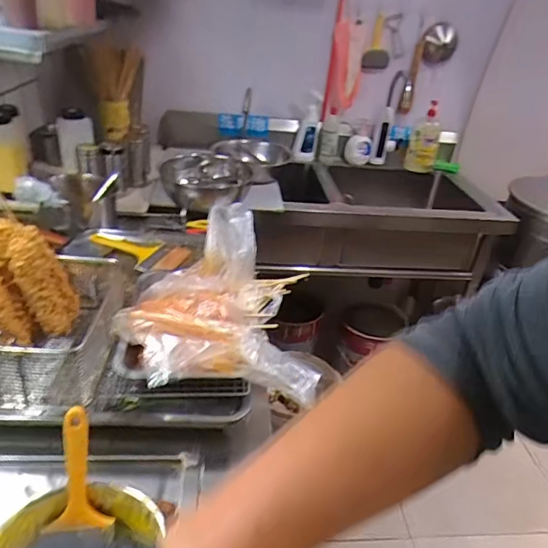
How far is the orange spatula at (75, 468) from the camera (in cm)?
52.9
